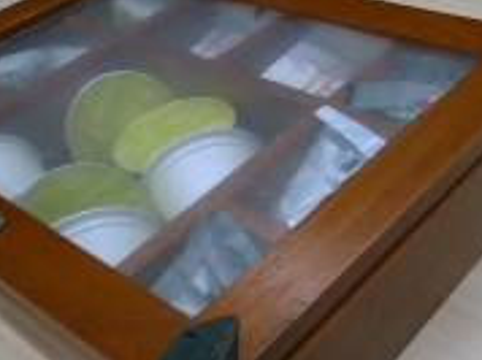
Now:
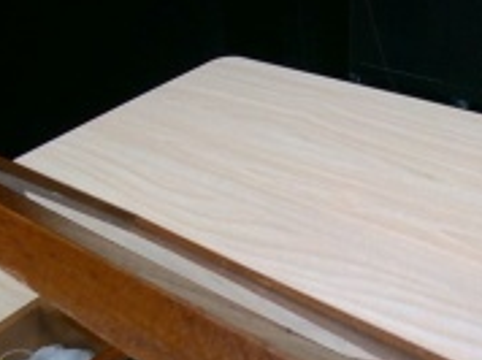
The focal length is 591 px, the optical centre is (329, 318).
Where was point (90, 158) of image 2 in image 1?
out of view
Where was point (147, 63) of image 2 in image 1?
out of view
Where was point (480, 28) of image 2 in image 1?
out of view
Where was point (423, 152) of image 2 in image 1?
out of view
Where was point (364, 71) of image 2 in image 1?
out of view
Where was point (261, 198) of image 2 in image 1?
out of view
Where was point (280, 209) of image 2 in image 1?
out of view
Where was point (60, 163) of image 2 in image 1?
out of view
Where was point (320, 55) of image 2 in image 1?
out of view
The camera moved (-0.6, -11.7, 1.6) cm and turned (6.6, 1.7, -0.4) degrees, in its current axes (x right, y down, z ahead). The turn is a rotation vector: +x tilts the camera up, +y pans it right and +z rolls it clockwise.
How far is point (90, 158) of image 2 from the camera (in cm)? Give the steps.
Match in image 1: out of view, so can't triangulate
Depth by eye ≈ 51.5 cm
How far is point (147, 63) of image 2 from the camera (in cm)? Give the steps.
Match in image 1: out of view, so can't triangulate
Depth by eye ≈ 125.0 cm
